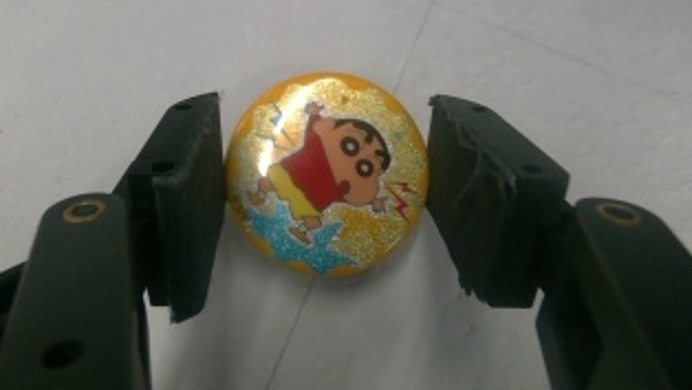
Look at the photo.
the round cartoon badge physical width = 0.04 m
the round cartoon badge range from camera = 0.09 m
